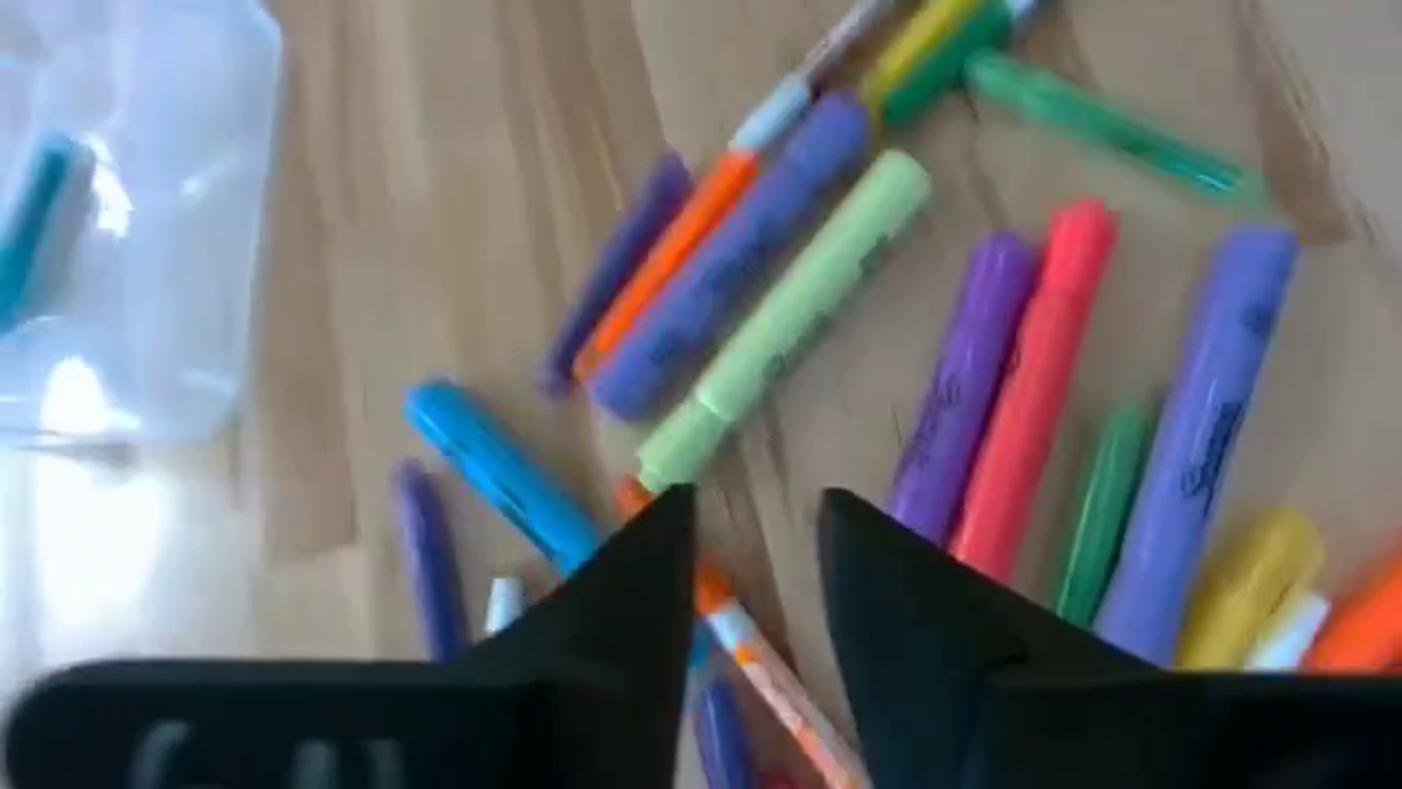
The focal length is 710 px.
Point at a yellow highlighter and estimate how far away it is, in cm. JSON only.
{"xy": [1258, 573], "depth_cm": 17.6}
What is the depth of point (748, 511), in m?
0.213
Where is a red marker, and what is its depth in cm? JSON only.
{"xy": [1083, 233], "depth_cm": 19.4}
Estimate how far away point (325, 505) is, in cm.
24.6
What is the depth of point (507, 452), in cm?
22.2
